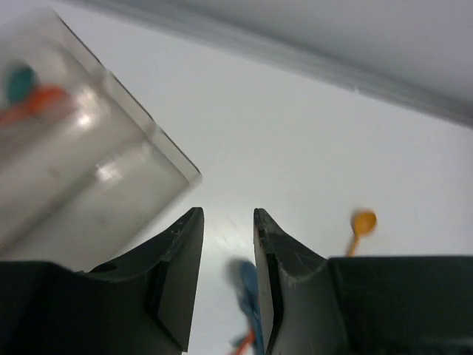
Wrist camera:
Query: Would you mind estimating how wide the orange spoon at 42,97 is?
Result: 0.026 m
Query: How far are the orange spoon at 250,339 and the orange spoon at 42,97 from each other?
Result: 0.395 m
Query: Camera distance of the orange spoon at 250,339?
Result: 0.378 m
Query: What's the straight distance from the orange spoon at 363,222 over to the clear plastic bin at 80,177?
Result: 0.426 m
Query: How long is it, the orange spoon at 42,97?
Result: 0.045 m
